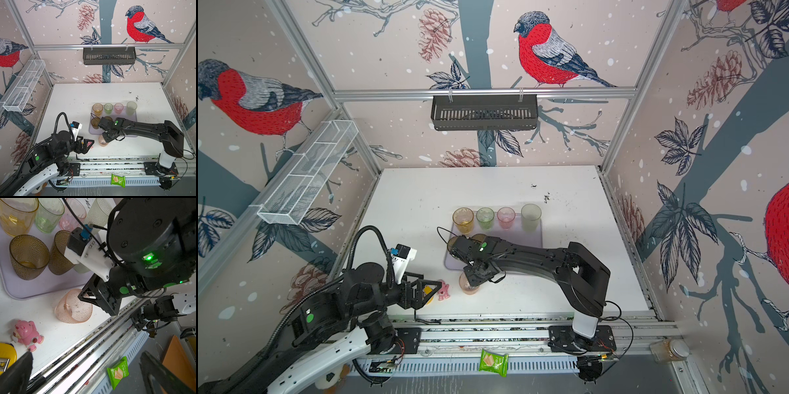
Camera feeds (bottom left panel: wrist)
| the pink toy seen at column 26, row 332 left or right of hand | left |
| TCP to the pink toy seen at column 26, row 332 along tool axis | 4.0 in |
